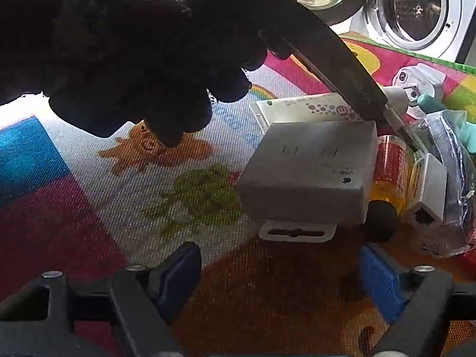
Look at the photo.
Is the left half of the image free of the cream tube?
yes
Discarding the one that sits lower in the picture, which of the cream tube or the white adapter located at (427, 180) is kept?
the cream tube
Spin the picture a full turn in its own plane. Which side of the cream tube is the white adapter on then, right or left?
right
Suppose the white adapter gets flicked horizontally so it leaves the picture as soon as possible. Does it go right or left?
right
